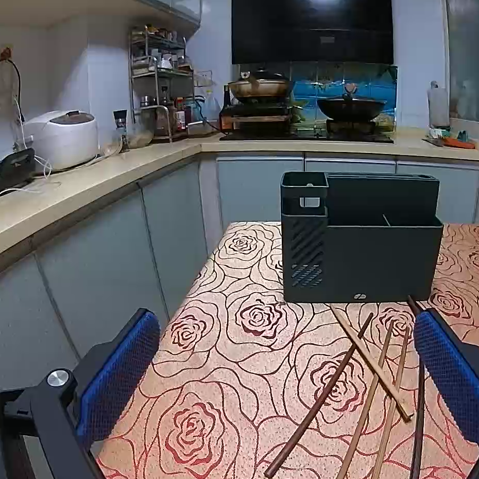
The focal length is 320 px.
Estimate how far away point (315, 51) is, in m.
1.449
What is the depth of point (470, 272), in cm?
47.1
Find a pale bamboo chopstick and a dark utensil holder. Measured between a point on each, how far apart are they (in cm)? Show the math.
Pale bamboo chopstick: pixel (389, 416), depth ≈ 24.4 cm
Dark utensil holder: pixel (360, 237), depth ≈ 38.2 cm
Gap across the image ≈ 16.1 cm
Depth gap = 38.2 − 24.4 = 13.8 cm
Distance = √(gap across the image² + depth gap²) = √(16.1² + 13.8²) = 21.2 cm
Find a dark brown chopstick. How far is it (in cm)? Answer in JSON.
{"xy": [289, 446], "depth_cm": 21.9}
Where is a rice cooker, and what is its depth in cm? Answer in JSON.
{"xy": [66, 137], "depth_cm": 85.5}
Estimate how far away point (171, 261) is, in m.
1.097
